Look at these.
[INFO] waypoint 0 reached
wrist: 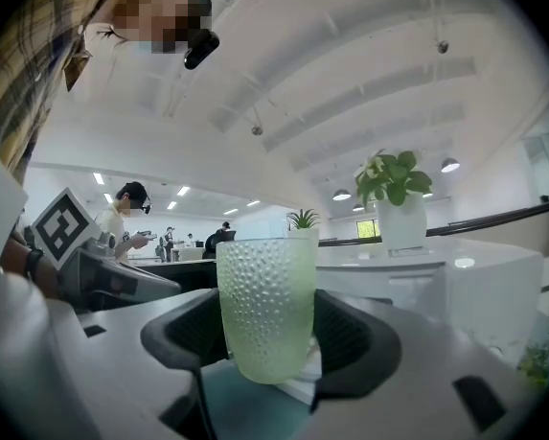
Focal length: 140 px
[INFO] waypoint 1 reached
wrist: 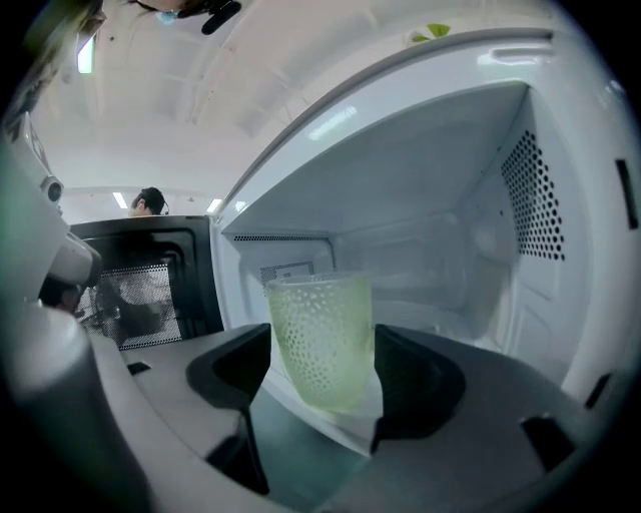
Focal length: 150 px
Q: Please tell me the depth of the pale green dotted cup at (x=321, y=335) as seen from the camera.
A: 0.07m
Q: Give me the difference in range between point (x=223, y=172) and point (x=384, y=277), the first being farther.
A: 1.93m
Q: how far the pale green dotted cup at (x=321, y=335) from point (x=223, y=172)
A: 3.18m
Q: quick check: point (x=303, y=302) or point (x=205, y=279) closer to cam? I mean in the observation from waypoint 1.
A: point (x=303, y=302)
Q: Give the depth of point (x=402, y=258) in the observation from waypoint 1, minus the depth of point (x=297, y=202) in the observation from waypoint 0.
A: -4.71m
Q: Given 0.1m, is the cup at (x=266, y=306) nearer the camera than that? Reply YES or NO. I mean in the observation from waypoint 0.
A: YES
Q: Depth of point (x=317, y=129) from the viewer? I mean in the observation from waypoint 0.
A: 3.17m
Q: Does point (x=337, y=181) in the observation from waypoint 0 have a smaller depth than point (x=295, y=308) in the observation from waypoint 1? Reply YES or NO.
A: NO
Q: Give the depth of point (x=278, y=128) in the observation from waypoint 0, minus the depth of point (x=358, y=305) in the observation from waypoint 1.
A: 3.09m
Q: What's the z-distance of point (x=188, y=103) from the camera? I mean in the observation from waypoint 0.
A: 1.95m
